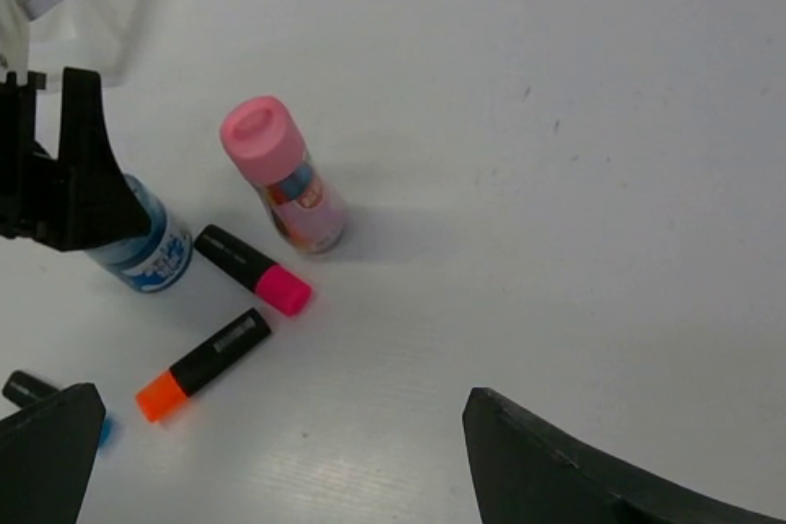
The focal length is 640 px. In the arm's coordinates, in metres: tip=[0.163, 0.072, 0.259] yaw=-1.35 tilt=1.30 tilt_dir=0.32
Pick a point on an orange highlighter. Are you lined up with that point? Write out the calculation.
Orange highlighter: at (204, 363)
Where the gripper would land if it went straight down: (447, 517)
Offset right in the image: about -0.152 m
Offset up in the image: about 0.104 m
Image right, in the arm's axes = (cos(yaw), sin(yaw)) = (cos(-1.35), sin(-1.35)) = (0.219, -0.976)
Image up, in the arm's axes = (-sin(yaw), cos(yaw)) = (0.976, 0.219)
Move = offset right * image right + offset up * image up = -0.152 * (0.219, -0.976) + 0.104 * (0.976, 0.219) = (0.068, 0.171) m
Goal = tip + move = (0.163, 0.072) + (0.068, 0.171) = (0.231, 0.243) m
Distance to move = sqrt(0.068^2 + 0.171^2) = 0.184 m
Lined up (within 0.02 m)? 0.184 >= 0.02, so no
